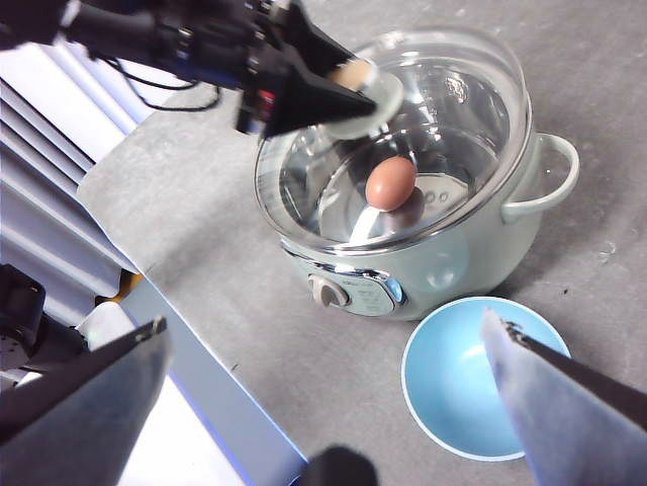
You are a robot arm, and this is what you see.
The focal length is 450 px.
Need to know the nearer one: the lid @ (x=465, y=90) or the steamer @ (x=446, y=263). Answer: The steamer is closer to the camera.
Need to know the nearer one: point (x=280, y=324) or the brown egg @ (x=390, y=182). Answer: The brown egg @ (x=390, y=182) is closer to the camera.
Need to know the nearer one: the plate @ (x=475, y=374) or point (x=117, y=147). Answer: The plate @ (x=475, y=374) is closer to the camera.
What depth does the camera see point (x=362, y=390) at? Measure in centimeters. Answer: Close to 42 centimeters.
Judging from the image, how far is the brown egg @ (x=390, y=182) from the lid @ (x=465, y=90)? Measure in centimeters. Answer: My estimate is 11 centimeters.
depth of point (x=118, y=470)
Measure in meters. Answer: The depth is 0.10 meters.
